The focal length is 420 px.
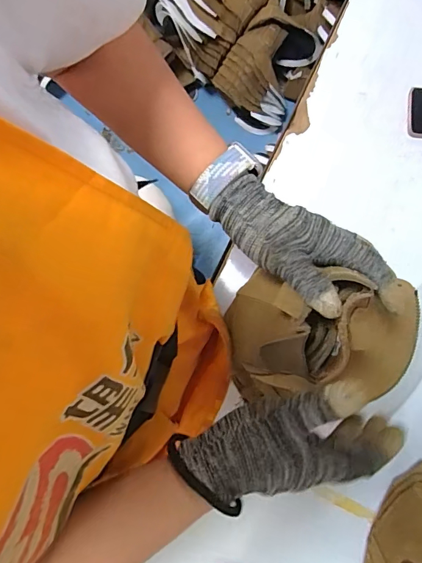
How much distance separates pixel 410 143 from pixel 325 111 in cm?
13.7

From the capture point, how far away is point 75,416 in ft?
0.881

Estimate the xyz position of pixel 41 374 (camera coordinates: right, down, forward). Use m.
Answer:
(-0.082, 0.044, 0.224)

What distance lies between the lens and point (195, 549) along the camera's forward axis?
567 mm

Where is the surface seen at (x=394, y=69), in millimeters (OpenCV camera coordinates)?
(283, -326, 586)

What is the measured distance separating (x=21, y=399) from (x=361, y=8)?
2.345 feet

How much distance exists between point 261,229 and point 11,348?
0.629 ft

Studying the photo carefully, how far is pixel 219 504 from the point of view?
29.7 centimetres

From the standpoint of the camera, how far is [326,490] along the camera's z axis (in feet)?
1.814

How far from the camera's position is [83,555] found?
28.9cm

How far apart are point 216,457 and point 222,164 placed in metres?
0.217

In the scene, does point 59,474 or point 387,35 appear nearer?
point 59,474

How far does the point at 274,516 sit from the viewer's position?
22.53 inches

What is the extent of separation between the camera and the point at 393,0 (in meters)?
0.602

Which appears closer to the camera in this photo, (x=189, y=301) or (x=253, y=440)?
(x=253, y=440)

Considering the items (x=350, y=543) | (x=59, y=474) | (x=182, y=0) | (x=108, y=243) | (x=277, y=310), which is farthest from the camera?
(x=182, y=0)

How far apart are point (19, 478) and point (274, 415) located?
0.156 m

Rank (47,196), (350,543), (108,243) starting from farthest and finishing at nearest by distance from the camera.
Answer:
(350,543) → (108,243) → (47,196)

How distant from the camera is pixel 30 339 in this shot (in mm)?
212

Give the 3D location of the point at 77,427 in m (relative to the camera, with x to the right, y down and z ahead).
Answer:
(-0.078, 0.086, 0.273)

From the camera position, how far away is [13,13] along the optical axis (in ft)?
0.654

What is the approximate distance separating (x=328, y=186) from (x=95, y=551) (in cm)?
49.2

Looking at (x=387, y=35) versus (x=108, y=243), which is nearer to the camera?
(x=108, y=243)
